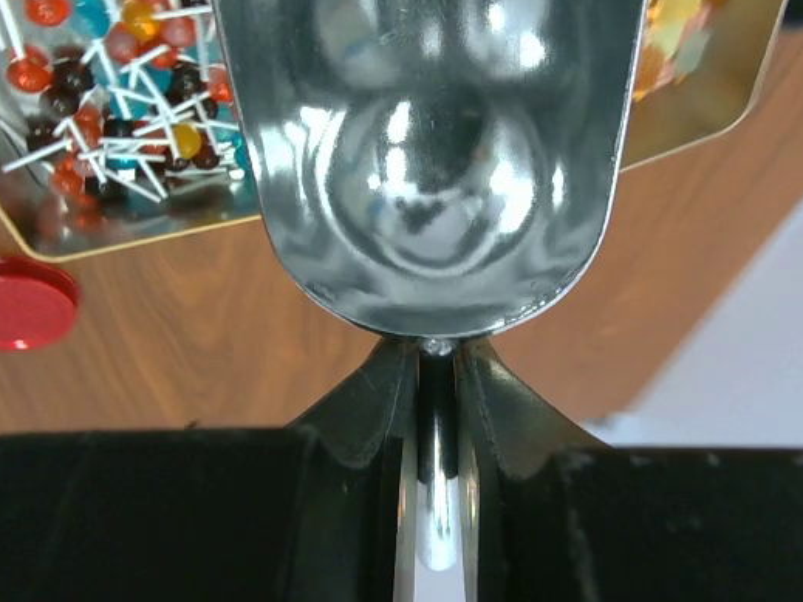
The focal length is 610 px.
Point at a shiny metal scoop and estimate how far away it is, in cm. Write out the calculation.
Pixel: (429, 31)
Opposite edges: (239, 105), (628, 105)
Size in the image = 628 - 239 = 389 px
Physical size: about 6.2 cm
Distance from the camera = focal length * physical size / size in the image = 610 * 6.2 / 389 = 9.7 cm
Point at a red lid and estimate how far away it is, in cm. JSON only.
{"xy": [0, 302], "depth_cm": 31.4}
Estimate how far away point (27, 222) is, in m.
0.257
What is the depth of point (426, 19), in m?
0.091
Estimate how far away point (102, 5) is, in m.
0.233
